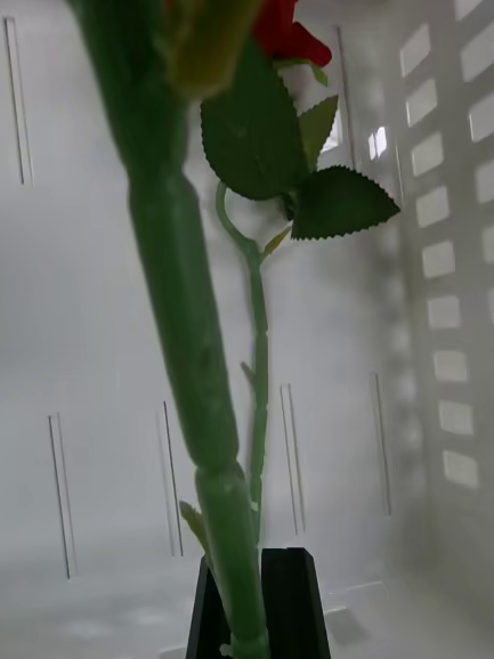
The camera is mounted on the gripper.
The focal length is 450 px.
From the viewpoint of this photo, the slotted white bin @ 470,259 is 7.7 inches away.
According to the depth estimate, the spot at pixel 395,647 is 7.3 inches from the camera.
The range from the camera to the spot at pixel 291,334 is 8.6 inches.
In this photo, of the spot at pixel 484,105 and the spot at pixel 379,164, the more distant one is the spot at pixel 379,164.
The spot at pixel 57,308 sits 8.0 inches from the camera.
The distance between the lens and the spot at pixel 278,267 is 8.6 inches.
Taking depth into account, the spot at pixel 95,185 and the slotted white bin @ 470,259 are 6.8 inches apart.
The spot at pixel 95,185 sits 8.2 inches from the camera.
